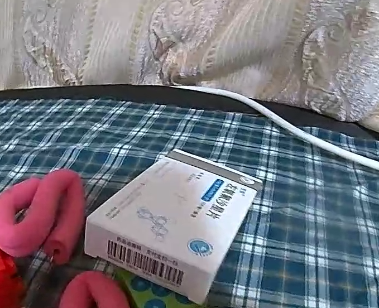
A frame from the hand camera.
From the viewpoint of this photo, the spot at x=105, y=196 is 228 mm away.
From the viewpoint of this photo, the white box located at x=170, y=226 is 153 mm away.
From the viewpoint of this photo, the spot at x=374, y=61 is 256 mm away.
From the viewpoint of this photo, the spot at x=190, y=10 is 329 mm away.
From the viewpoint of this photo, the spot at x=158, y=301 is 141 mm away.
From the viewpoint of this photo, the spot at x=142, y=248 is 141 mm away.
